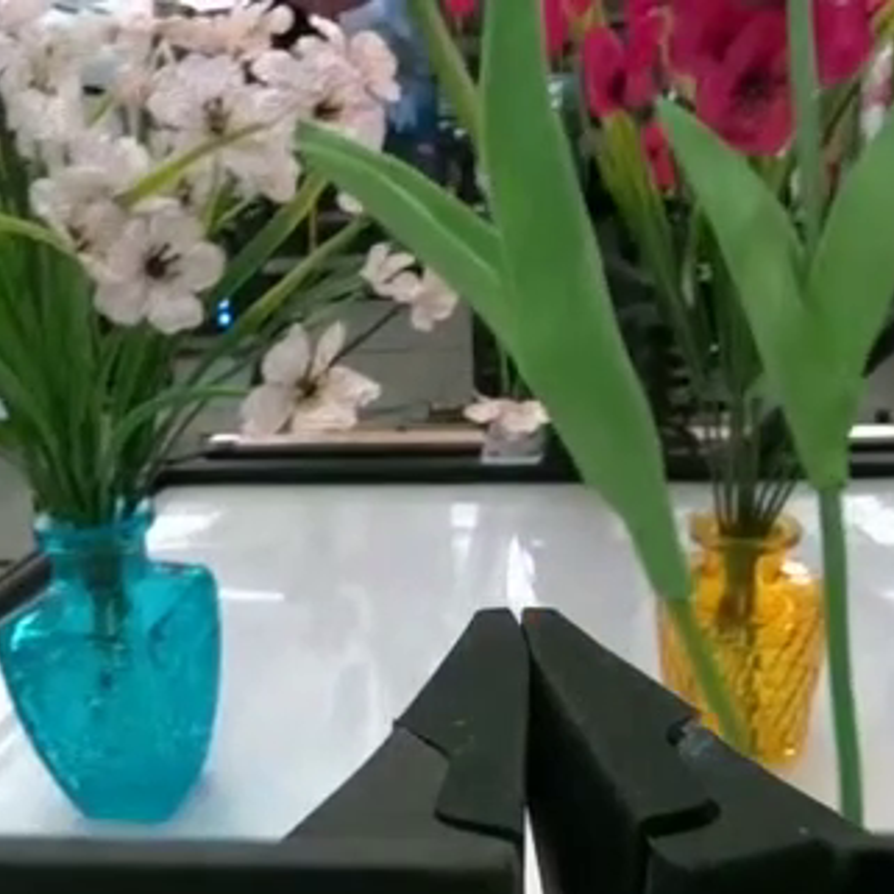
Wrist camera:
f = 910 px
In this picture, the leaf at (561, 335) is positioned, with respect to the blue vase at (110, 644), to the right.
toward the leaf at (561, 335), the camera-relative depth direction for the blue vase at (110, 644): closer
